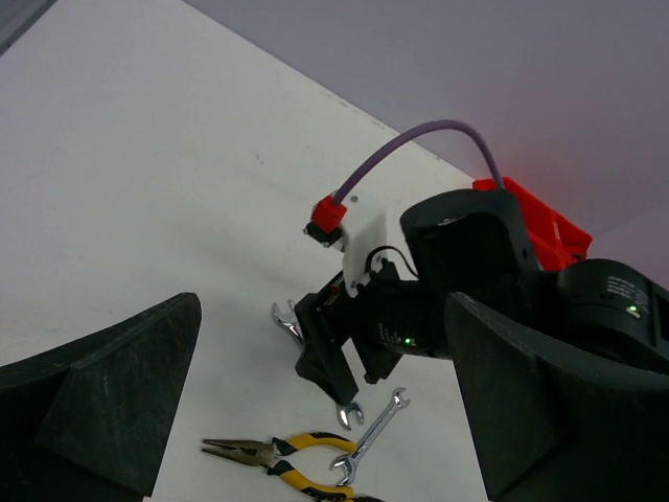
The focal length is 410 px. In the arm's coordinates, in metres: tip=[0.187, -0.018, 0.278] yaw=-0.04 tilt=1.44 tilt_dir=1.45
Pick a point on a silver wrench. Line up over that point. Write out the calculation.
Silver wrench: at (349, 462)
Where the gripper would land: (164, 417)
Error right in the picture ~ 0.200 m
Error up in the picture ~ -0.029 m
Picture right, in the arm's axes = (cos(yaw), sin(yaw)) = (cos(-0.04), sin(-0.04)) = (0.999, -0.040)
Picture up, in the arm's axes = (-sin(yaw), cos(yaw)) = (0.040, 0.999)
Move = error right * picture right + error up * picture up = 0.200 * (0.999, -0.040) + (-0.029) * (0.040, 0.999) = (0.199, -0.037) m
Goal = tip + move = (0.187, -0.018) + (0.199, -0.037) = (0.386, -0.055) m
Distance to move = sqrt(0.199**2 + (-0.037)**2) = 0.202 m
Lined up already (within 0.02 m)? 0.202 >= 0.02, so no
